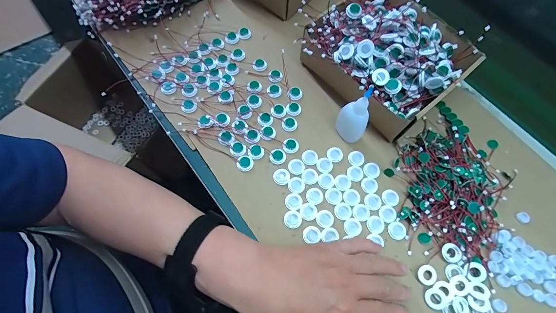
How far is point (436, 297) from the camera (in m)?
0.336
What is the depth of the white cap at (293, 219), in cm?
37.2
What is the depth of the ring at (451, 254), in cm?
35.9
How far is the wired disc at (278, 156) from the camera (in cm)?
40.3
